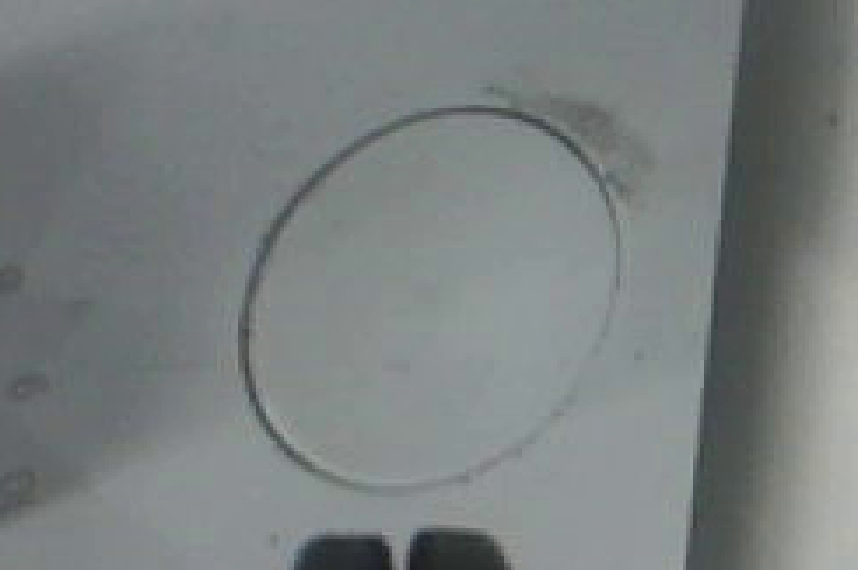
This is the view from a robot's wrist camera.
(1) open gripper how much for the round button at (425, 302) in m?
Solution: approx. 0.036 m
